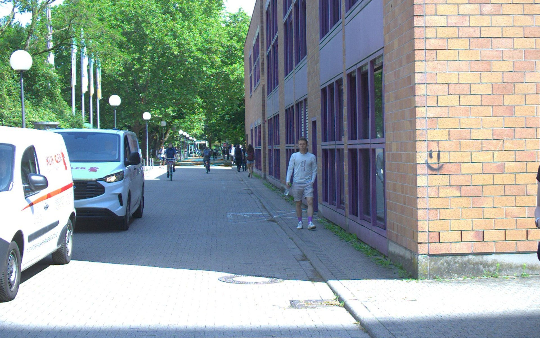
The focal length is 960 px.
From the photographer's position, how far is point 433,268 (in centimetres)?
1075

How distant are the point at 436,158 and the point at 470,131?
0.49m

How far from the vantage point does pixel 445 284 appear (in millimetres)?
10722

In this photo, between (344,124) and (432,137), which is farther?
(344,124)

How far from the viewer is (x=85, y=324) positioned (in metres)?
8.73

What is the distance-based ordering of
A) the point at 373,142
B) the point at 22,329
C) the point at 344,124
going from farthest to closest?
1. the point at 344,124
2. the point at 373,142
3. the point at 22,329

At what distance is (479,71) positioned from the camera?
35.1 feet

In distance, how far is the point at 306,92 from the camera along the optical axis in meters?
25.8

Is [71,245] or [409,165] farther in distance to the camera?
[71,245]

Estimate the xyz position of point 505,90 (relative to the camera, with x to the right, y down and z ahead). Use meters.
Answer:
(2.65, -0.83, 10.73)

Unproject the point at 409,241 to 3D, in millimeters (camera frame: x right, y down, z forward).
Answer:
(1706, 908, 11664)

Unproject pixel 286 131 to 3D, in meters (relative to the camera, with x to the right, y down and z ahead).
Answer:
(0.68, -1.23, 35.33)

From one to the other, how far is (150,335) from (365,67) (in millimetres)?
7786

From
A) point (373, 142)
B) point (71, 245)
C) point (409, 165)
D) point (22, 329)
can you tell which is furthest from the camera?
point (373, 142)

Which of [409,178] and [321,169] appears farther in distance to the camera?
[321,169]

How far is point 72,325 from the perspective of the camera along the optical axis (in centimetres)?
863

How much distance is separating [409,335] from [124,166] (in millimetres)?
10825

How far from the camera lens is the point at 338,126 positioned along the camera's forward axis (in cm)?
2016

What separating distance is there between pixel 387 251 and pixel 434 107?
121 inches

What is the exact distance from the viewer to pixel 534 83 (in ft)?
35.2

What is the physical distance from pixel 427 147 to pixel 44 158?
440cm

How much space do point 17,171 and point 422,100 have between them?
4.76 meters

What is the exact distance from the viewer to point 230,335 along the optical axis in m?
8.36
